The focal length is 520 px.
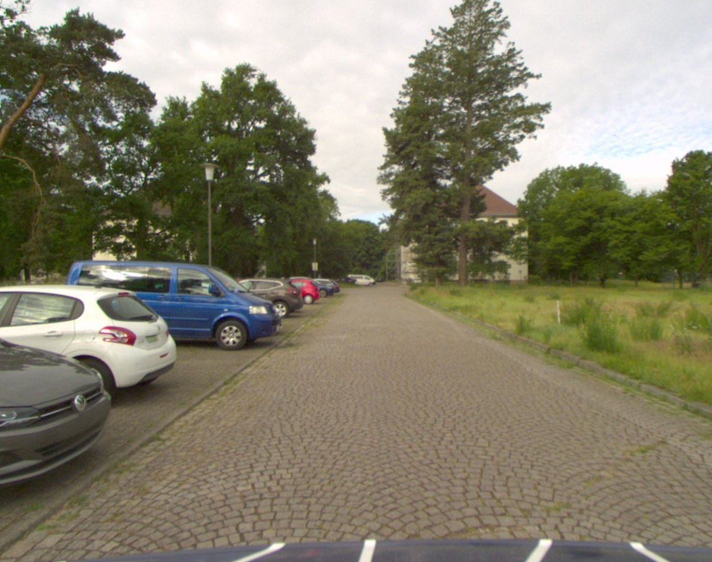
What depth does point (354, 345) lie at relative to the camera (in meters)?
12.7

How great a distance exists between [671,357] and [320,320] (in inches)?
546

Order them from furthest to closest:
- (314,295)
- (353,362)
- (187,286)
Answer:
1. (314,295)
2. (187,286)
3. (353,362)

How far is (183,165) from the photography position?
59.3m

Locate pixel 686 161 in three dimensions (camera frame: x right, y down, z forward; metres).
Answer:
(26.96, -9.68, 41.30)

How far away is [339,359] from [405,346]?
8.08 ft

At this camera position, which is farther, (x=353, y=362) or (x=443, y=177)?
(x=443, y=177)

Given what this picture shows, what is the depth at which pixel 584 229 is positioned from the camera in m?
55.4

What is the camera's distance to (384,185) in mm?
51863

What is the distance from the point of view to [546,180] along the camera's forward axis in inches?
2940

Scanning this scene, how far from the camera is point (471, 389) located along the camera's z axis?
25.2 ft

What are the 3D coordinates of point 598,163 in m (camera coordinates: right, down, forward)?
(34.83, -16.74, 72.98)

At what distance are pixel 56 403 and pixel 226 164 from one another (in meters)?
73.9

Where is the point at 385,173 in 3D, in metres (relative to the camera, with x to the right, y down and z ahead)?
(3.34, -11.73, 56.76)

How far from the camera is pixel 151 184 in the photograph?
5113cm

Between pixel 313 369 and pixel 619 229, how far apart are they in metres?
49.3

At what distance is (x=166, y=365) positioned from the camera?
7.21 m

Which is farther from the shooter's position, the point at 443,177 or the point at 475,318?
the point at 443,177

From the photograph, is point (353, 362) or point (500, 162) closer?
point (353, 362)

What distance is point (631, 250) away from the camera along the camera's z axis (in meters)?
53.8

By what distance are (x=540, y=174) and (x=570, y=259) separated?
27555mm

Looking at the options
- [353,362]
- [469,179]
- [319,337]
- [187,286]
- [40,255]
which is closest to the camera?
[353,362]

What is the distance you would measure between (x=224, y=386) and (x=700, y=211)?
44.6 metres
